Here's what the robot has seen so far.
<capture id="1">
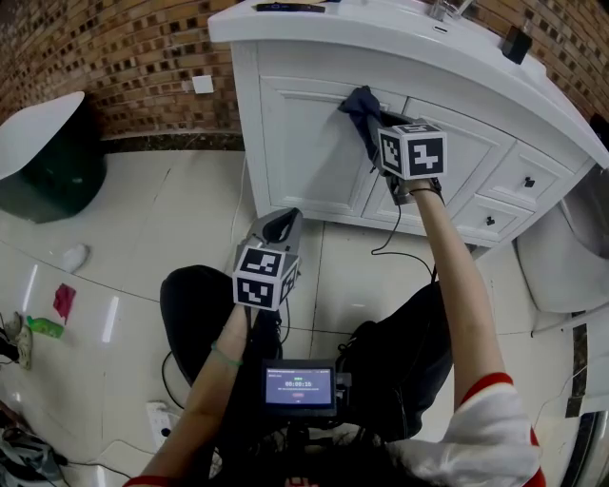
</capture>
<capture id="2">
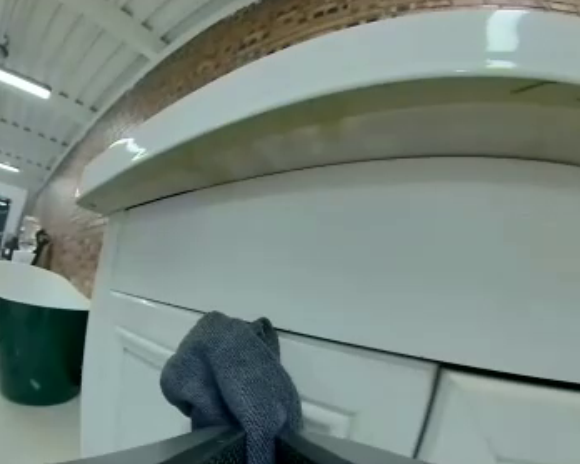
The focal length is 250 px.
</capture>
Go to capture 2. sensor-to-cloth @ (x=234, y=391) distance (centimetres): 7.1
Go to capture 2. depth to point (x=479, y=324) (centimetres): 9.9
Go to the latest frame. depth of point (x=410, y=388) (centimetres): 10.2
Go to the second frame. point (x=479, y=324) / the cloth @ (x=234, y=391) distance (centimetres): 11.3
